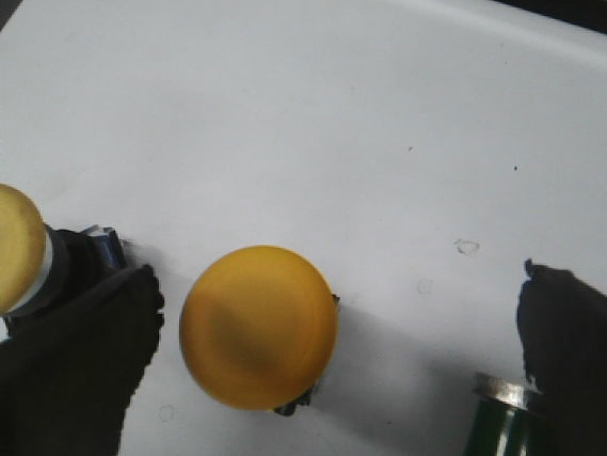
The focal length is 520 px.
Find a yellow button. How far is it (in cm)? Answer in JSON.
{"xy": [259, 313], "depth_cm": 12.6}
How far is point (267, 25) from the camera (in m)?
0.245
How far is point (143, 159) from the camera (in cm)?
22.2
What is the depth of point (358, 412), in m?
0.186
